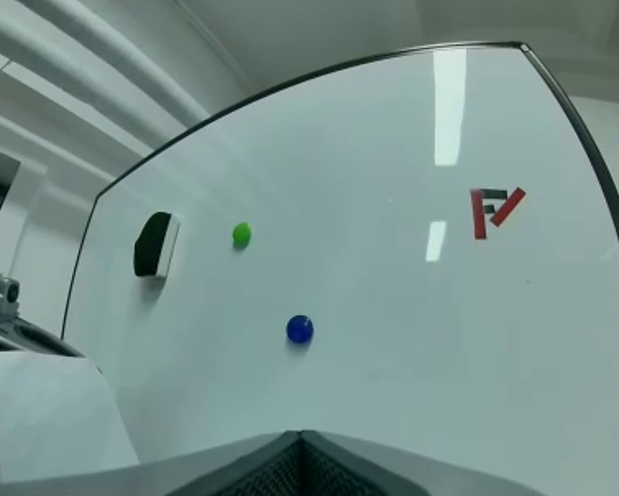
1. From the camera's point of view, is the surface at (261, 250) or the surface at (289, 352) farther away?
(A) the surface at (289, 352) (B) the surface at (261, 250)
B
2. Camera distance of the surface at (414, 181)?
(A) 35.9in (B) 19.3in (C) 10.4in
C
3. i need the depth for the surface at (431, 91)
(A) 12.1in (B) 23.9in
A
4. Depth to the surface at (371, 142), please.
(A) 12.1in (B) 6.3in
A
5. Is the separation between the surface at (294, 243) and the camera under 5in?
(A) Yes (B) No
B
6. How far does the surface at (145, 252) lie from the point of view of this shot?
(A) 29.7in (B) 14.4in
B
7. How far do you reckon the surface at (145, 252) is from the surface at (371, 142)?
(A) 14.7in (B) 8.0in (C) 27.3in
A
